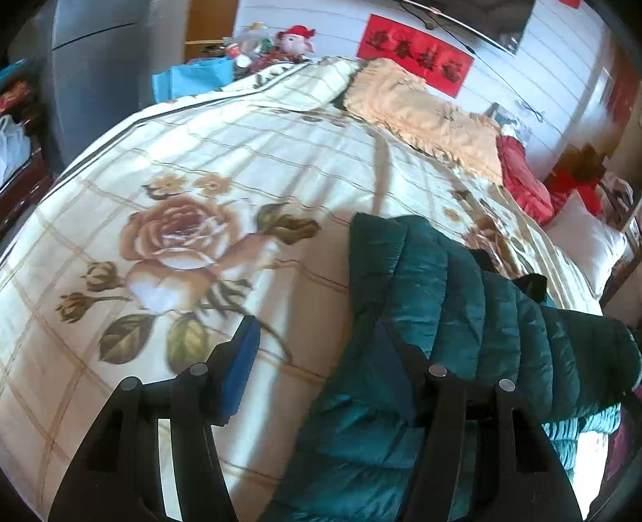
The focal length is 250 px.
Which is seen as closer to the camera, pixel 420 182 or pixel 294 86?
pixel 420 182

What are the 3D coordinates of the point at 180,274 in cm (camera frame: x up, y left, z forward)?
(-1.3, 13.9, 22.1)

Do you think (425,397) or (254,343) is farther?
(254,343)

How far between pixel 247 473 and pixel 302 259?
0.695 ft

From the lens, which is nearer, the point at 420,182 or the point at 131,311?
the point at 131,311

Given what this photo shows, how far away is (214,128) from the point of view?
40.8cm

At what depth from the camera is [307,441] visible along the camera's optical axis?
0.460 ft

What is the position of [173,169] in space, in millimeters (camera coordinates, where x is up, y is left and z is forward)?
(140, 224, 314)

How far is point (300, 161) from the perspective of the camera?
0.391m

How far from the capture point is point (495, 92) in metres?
0.735

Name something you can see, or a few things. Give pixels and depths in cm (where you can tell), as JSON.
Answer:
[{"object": "blue bag", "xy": [190, 79], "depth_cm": 58.7}, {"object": "cream floral bedspread", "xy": [178, 241], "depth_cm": 24.2}, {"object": "grey cabinet", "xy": [97, 70]}]

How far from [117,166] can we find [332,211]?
0.357 meters

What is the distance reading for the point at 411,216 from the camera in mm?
277

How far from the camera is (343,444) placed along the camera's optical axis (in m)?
0.138

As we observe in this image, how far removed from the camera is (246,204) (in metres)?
0.300

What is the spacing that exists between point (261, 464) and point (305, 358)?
0.100 metres

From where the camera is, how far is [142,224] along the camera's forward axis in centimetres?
24.3

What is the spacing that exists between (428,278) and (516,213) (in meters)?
0.598
